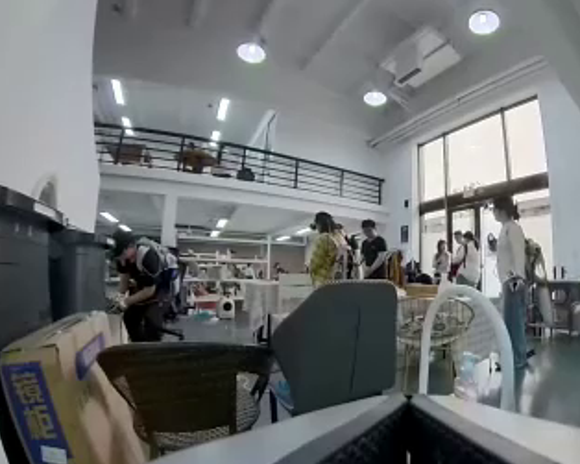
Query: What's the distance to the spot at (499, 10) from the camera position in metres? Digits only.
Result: 3.12
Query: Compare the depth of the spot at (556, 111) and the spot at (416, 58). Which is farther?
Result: spot at (416, 58)
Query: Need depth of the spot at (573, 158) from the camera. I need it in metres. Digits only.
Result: 2.93
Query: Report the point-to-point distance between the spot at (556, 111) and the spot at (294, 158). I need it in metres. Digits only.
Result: 5.47
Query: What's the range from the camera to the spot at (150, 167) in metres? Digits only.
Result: 5.66
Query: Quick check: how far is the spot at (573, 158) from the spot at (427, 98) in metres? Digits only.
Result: 3.44
